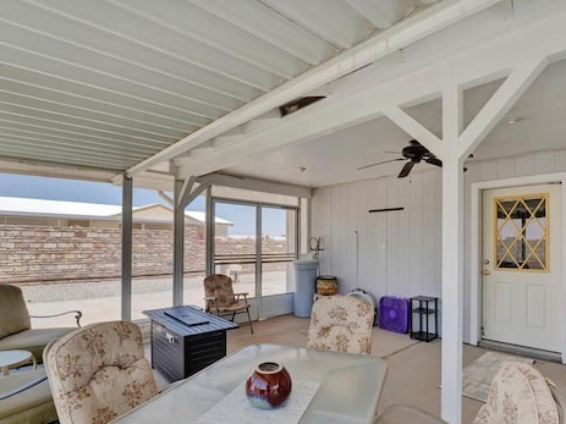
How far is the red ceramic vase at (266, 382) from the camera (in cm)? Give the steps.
Edge pixels: (268, 361), (268, 409)
True span ≈ 18.9 cm
Apparent span = 409 − 361 = 48 px
Focal length ≈ 340 px
Distance from the camera = focal length × true span / apparent span = 340 × 18.9 / 48 = 133.9 cm
